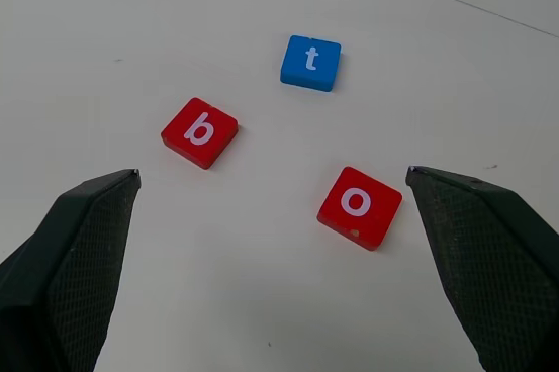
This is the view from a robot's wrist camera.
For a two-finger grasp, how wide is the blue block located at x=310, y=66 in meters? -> About 0.030 meters.
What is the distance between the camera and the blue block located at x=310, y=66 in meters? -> About 0.225 meters.
